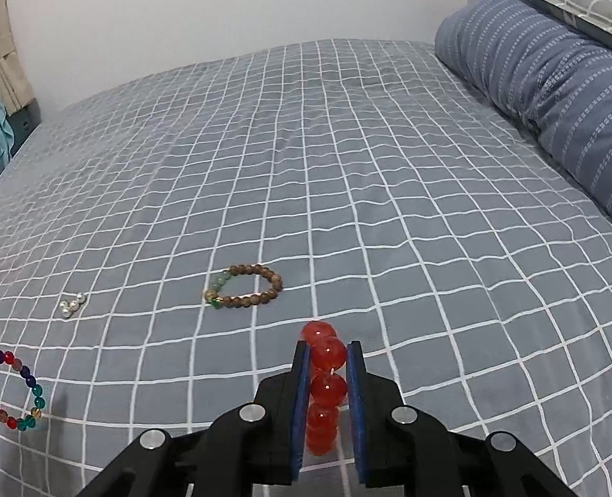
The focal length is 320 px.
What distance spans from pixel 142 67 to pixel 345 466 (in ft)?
3.944

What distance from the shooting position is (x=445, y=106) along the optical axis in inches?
23.23

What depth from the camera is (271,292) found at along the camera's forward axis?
0.261m

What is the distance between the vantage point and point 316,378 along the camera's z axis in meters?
0.111

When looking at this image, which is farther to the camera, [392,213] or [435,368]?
[392,213]

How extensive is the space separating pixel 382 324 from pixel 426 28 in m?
1.051

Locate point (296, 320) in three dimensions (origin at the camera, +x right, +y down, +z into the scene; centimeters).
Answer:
(-0.8, 5.5, 24.3)

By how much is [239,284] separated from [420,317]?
0.506ft

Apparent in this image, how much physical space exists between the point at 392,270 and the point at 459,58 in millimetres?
681

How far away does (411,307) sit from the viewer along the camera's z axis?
0.779 feet

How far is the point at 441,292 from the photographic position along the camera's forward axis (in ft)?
0.801

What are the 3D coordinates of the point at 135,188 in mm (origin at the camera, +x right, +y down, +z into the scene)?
(-271, -99, 456)

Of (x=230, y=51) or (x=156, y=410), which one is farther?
(x=230, y=51)

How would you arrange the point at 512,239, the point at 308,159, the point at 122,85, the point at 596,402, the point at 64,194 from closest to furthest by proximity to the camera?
the point at 596,402
the point at 512,239
the point at 308,159
the point at 64,194
the point at 122,85

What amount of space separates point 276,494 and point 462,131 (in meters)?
0.585

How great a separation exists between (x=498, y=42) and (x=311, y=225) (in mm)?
568

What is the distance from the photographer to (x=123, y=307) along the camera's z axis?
0.272 m

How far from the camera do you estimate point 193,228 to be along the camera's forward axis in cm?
35.6

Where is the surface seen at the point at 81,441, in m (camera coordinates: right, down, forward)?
(-0.180, 0.143, 0.172)

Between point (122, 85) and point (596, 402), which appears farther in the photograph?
point (122, 85)

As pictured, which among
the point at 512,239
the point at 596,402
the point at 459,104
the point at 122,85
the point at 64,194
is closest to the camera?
the point at 596,402

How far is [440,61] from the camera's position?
74.6 centimetres

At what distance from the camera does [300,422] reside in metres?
0.072
